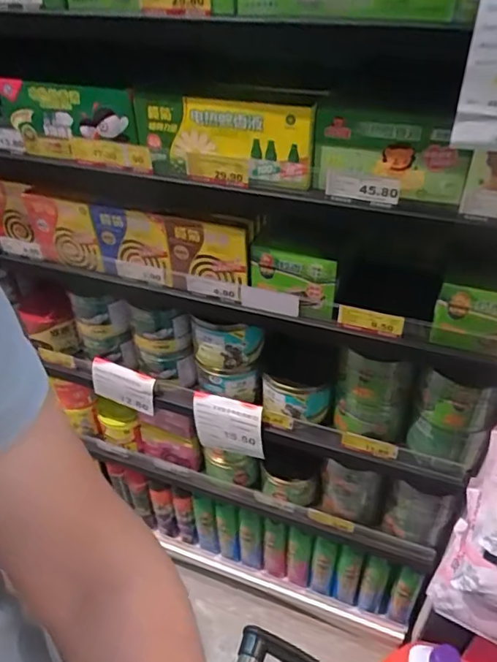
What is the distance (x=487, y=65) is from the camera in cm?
50.8

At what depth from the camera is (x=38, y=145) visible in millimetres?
816

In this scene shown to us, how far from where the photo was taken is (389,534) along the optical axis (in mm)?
1108

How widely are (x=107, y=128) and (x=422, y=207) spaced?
18.19 inches

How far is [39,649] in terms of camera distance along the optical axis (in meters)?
0.383

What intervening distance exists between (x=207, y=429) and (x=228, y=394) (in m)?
0.100

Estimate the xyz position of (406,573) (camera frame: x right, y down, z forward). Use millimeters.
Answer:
(364, 559, 1195)

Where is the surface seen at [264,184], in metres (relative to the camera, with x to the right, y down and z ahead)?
(0.022, -0.202, 0.715)

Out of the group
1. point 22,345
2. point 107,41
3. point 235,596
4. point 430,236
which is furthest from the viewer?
point 235,596

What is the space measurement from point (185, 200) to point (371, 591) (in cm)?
108.0

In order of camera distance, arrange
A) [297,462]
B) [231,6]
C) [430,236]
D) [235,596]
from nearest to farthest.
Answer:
[231,6] → [430,236] → [297,462] → [235,596]

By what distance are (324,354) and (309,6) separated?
524 mm

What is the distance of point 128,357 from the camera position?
3.738 ft

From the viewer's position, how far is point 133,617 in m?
0.335

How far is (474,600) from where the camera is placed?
92.9 cm

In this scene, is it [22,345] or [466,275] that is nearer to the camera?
[22,345]

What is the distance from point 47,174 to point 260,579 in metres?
1.207

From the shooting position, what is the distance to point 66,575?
13.08 inches

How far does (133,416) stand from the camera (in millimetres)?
1284

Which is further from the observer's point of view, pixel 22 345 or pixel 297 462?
pixel 297 462

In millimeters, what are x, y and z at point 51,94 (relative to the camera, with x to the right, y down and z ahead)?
(-288, -345, 759)

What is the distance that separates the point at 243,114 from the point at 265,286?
0.860ft

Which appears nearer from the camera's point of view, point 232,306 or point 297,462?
point 232,306
